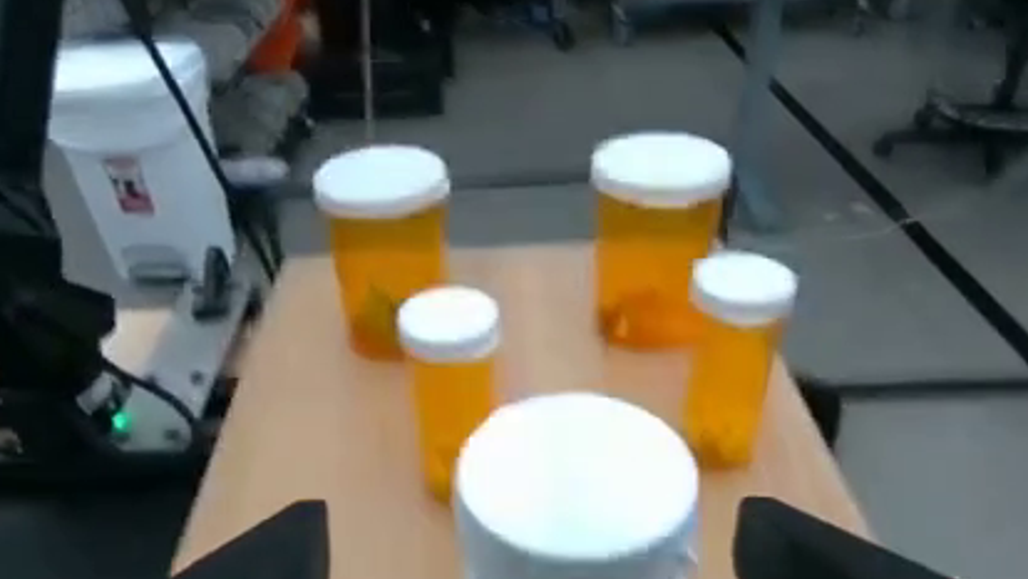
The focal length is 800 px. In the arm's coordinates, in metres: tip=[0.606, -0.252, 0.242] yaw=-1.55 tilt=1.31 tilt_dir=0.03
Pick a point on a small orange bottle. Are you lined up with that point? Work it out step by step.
Small orange bottle: pixel (743, 284)
Going straight down, the gripper lands: below the picture
Offset right in the picture ≈ 0.065 m
Offset up in the picture ≈ 0.111 m
Picture right, in the arm's axes = (cos(yaw), sin(yaw)) = (cos(-1.55), sin(-1.55)) = (0.021, -1.000)
Picture up, in the arm's axes = (-sin(yaw), cos(yaw)) = (1.000, 0.021)
Move = offset right * picture right + offset up * picture up = 0.065 * (0.021, -1.000) + 0.111 * (1.000, 0.021) = (0.112, -0.063) m
New position = tip + move = (0.606, -0.252) + (0.112, -0.063) = (0.718, -0.315) m
Length of the move = sqrt(0.112^2 + (-0.063)^2) = 0.129 m
Lined up (within 0.02 m)? 0.129 >= 0.02, so no
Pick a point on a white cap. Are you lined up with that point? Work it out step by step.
White cap: pixel (656, 167)
Going straight down, the gripper lands: below the picture
Offset right in the picture ≈ 0.055 m
Offset up in the picture ≈ 0.174 m
Picture right, in the arm's axes = (cos(yaw), sin(yaw)) = (cos(-1.55), sin(-1.55)) = (0.021, -1.000)
Picture up, in the arm's axes = (-sin(yaw), cos(yaw)) = (1.000, 0.021)
Move = offset right * picture right + offset up * picture up = 0.055 * (0.021, -1.000) + 0.174 * (1.000, 0.021) = (0.175, -0.051) m
New position = tip + move = (0.606, -0.252) + (0.175, -0.051) = (0.781, -0.303) m
Length of the move = sqrt(0.175^2 + (-0.051)^2) = 0.182 m
Lined up (within 0.02 m)? 0.182 >= 0.02, so no
